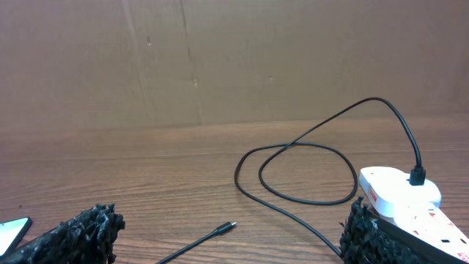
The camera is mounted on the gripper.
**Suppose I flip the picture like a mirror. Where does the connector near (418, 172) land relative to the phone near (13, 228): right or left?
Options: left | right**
left

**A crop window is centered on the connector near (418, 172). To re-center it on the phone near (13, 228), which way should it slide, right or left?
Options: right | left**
left

